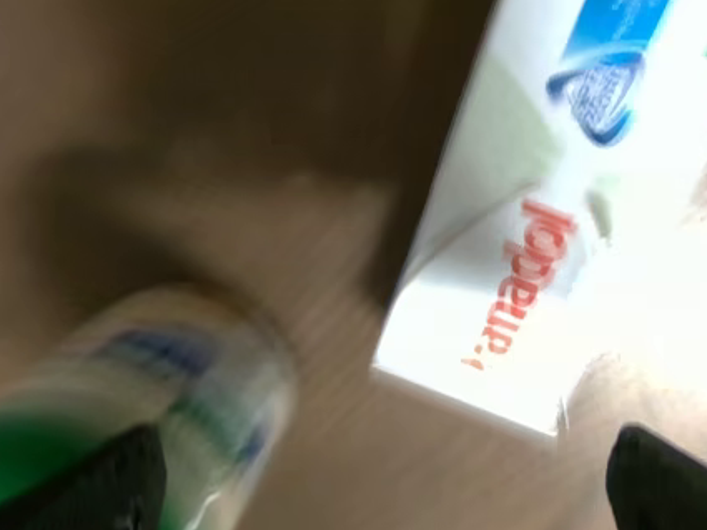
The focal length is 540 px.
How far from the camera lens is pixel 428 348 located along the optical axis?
0.119m

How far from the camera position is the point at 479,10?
4.44 inches

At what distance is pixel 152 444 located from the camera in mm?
94

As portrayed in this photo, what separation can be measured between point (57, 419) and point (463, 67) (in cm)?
11.4

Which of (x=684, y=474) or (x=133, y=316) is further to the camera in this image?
(x=133, y=316)

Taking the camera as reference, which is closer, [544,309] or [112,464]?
[112,464]

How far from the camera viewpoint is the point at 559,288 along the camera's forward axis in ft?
0.348

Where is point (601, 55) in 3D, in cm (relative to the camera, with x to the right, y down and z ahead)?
(4.2, -3.5, 8.8)

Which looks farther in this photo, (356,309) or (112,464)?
(356,309)

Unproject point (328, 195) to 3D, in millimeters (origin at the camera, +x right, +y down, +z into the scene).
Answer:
(-6, -18, 138)

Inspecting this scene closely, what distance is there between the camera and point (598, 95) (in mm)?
90

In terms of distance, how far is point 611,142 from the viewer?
0.093 metres

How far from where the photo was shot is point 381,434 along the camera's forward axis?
0.166m

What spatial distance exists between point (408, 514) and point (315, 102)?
0.438 ft

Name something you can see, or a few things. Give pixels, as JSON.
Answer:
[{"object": "blurred green-and-white bottle", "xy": [98, 429]}]

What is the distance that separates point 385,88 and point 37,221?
110mm

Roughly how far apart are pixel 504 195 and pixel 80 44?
0.362 feet

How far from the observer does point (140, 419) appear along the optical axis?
11.6cm
